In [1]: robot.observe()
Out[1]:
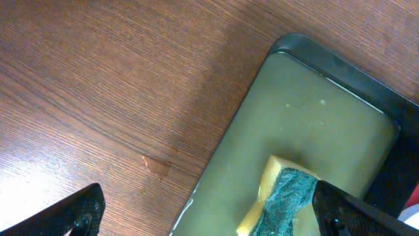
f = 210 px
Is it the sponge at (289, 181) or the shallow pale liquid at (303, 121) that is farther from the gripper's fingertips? shallow pale liquid
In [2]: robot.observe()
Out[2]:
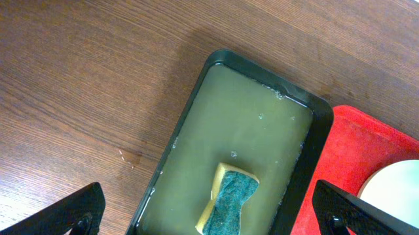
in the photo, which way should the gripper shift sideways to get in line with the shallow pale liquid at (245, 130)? right
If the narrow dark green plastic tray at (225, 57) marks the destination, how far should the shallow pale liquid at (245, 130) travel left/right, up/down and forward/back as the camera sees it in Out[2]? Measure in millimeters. 31 to the left, 98 up, 24 back
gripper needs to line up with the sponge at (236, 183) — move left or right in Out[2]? right
